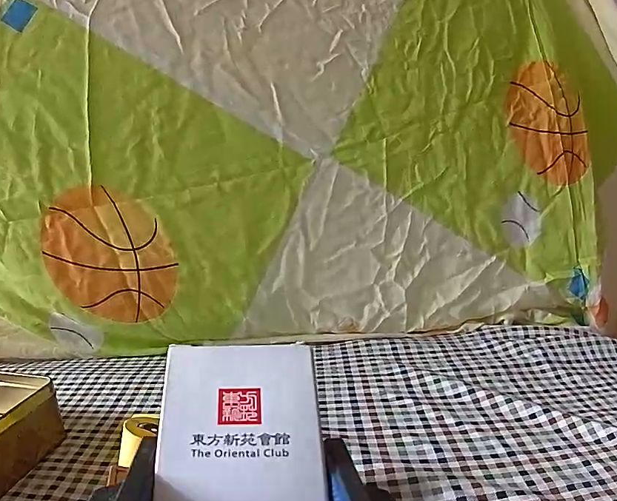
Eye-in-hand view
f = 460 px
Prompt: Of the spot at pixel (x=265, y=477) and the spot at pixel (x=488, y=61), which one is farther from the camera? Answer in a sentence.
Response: Of the pair the spot at pixel (x=488, y=61) and the spot at pixel (x=265, y=477), the one farther out is the spot at pixel (x=488, y=61).

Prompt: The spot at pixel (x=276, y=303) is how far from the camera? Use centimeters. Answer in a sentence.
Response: The depth at the spot at pixel (x=276, y=303) is 49.3 centimeters.

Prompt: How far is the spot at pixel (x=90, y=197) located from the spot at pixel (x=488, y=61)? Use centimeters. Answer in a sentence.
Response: The spot at pixel (x=488, y=61) lies at a distance from the spot at pixel (x=90, y=197) of about 48.3 centimeters.

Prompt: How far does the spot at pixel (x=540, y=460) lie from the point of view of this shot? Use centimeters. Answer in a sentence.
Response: The camera is separated from the spot at pixel (x=540, y=460) by 26.8 centimeters.

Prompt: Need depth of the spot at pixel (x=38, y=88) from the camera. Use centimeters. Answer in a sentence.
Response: The distance between the lens and the spot at pixel (x=38, y=88) is 41.7 centimeters.

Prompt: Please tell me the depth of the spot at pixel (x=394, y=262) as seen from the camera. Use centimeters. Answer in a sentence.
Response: The estimated depth of the spot at pixel (x=394, y=262) from the camera is 50.2 centimeters.

